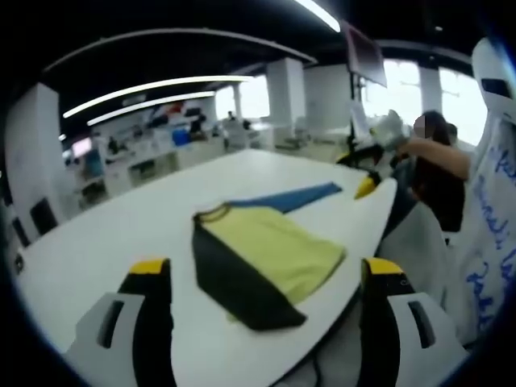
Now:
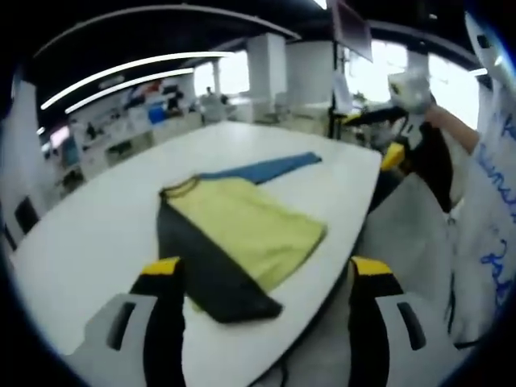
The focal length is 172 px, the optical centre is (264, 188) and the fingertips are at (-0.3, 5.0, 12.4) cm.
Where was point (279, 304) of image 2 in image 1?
[303, 314]
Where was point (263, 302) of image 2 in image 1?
[290, 313]
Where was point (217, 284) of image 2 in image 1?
[251, 298]
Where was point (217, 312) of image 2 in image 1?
[250, 321]
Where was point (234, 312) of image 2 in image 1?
[264, 321]
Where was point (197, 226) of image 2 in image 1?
[230, 248]
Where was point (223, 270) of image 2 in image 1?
[257, 286]
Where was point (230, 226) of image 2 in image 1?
[261, 250]
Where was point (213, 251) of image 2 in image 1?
[245, 270]
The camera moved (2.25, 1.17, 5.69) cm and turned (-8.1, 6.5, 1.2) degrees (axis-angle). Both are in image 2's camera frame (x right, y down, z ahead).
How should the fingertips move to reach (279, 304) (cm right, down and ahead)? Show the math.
Match in image 1: (303, 314)
Lens distortion: too large to triangulate
Estimated depth ≈ 22.0 cm
Right of the camera ≈ 2.3 cm
Down from the camera ≈ 17.7 cm
From the fingertips = (right, down, depth) − fingertips = (2.3, 17.7, 22.0) − (-0.3, 5.0, 12.4) = (2.6, 12.7, 9.6) cm
Between the fingers? no
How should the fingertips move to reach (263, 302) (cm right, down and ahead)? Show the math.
Match in image 1: (290, 313)
Lens distortion: too large to triangulate
Estimated depth ≈ 21.2 cm
Right of the camera ≈ -0.2 cm
Down from the camera ≈ 16.7 cm
From the fingertips = (right, down, depth) − fingertips = (-0.2, 16.7, 21.2) − (-0.3, 5.0, 12.4) = (0.1, 11.7, 8.8) cm
Between the fingers? no
